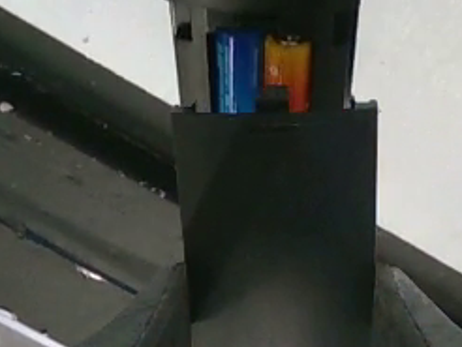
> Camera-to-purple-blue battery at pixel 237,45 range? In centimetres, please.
around 12.3 cm
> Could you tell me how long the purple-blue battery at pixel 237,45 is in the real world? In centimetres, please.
around 1.5 cm
